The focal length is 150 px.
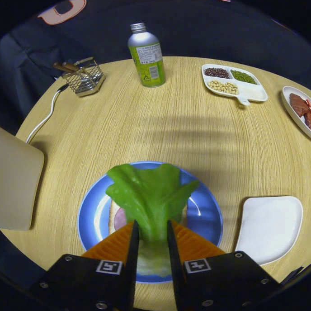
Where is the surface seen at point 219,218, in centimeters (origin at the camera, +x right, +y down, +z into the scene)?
(8.2, 8.9, 15.9)

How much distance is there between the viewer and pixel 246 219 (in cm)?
17.3

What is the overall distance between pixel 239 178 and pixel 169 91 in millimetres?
261

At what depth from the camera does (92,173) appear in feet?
0.823

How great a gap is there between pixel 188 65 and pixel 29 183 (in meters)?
0.549

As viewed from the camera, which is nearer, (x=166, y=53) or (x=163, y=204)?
(x=163, y=204)

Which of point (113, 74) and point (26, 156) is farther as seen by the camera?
point (113, 74)

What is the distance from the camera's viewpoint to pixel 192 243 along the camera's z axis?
0.092 metres

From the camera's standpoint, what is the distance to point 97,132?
293mm

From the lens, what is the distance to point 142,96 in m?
0.322

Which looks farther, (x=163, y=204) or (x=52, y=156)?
(x=52, y=156)

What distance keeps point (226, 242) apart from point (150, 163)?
0.598 feet

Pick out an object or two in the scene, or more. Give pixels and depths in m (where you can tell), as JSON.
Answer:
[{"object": "leafy greens", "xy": [148, 194], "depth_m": 0.154}, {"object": "round wooden table", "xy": [148, 126], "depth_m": 0.279}, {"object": "wire basket", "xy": [83, 76]}, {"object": "blue plate", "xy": [206, 216], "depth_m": 0.177}, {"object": "empty white tray", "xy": [269, 228]}, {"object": "cream toaster", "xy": [5, 180]}]

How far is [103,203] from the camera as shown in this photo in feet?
0.687

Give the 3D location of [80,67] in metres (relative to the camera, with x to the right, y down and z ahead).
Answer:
(-0.176, -0.246, 0.262)

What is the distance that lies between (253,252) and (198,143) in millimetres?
238

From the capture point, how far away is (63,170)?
0.867 feet

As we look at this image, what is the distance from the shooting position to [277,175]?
19.5 centimetres
